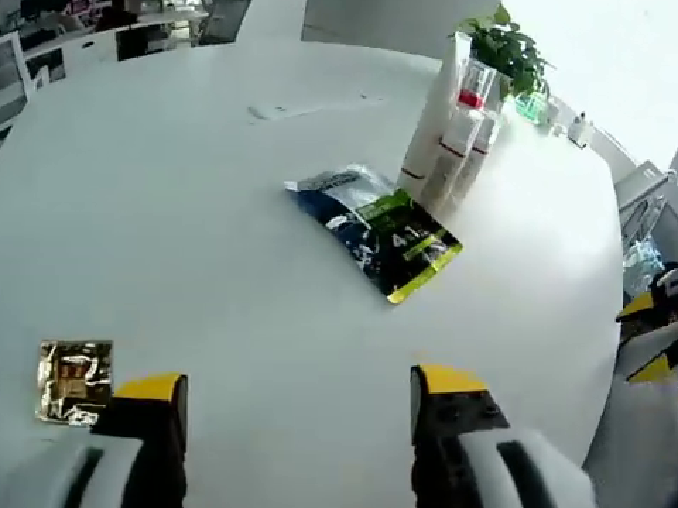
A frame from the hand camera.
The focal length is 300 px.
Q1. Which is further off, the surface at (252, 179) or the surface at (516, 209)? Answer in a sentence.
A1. It would be the surface at (516, 209).

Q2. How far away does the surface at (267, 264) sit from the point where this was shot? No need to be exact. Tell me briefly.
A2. Estimated at 22 cm.

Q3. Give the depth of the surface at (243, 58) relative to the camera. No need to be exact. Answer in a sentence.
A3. It's 60 cm away.

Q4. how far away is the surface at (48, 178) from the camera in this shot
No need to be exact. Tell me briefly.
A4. About 22 cm from the camera.

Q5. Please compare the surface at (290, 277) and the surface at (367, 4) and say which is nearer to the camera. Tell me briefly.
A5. the surface at (290, 277)

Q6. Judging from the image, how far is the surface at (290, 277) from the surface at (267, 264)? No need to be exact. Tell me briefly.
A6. 2 cm or so.

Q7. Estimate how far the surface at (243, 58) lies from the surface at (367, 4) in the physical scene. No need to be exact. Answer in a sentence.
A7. My estimate is 257 cm.

